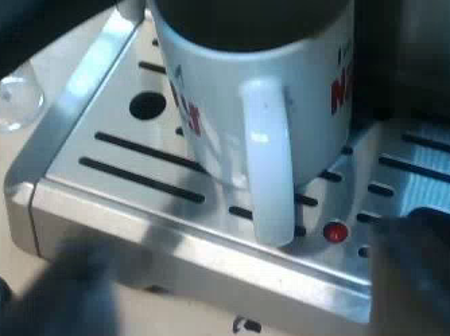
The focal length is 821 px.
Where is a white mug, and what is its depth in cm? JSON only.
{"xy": [251, 79], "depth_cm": 30.5}
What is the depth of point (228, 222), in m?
0.36
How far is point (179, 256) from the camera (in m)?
0.36
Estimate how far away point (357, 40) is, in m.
0.39
